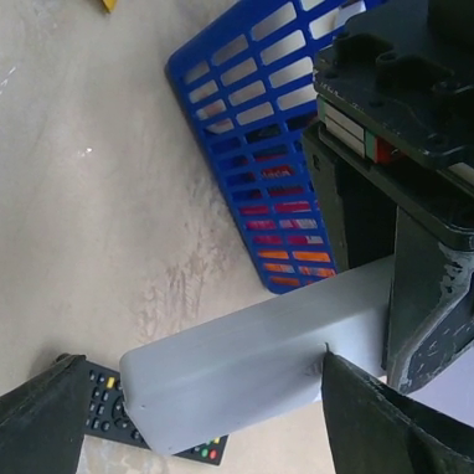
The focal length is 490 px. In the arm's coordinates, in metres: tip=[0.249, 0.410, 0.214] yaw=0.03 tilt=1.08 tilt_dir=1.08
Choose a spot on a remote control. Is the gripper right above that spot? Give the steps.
Remote control: pixel (108, 407)
Going straight down, the gripper lands at: (203, 364)
Error right in the picture ~ 0.078 m (measured parallel to the ground, though from here the point appears left of the landing spot)
Error up in the picture ~ -0.053 m
Picture right, in the arm's axes = (cos(yaw), sin(yaw)) = (cos(0.03), sin(0.03)) = (1.000, 0.030)
Picture up, in the arm's axes = (-sin(yaw), cos(yaw)) = (-0.030, 1.000)
Move = error right * picture right + error up * picture up = 0.078 * (1.000, 0.030) + (-0.053) * (-0.030, 1.000) = (0.080, -0.051) m
New position = tip + move = (0.249, 0.410) + (0.080, -0.051) = (0.329, 0.359) m
Distance to move = sqrt(0.080**2 + (-0.051)**2) = 0.095 m
Lined up (within 0.02 m)? 0.095 >= 0.02, so no
